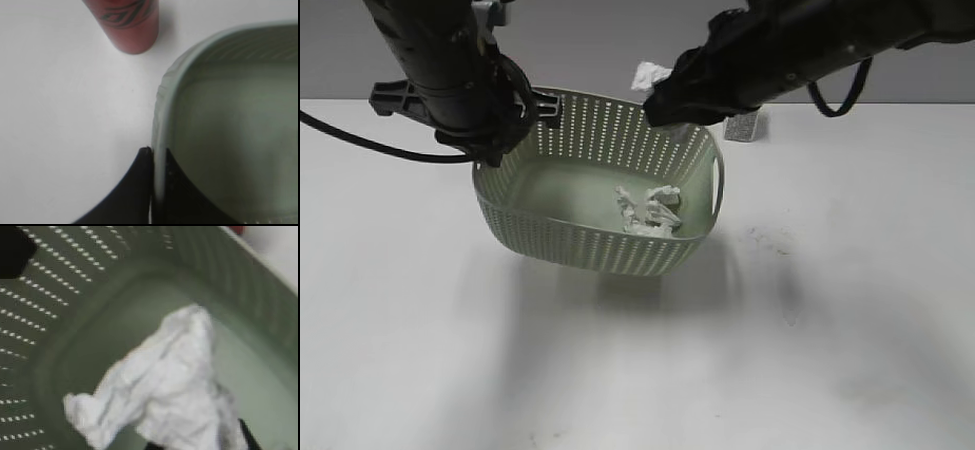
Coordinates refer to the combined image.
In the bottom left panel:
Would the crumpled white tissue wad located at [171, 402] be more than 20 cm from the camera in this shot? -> No
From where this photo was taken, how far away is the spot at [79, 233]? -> 28.2 cm.
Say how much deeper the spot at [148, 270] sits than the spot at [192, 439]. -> 21.5 cm farther.
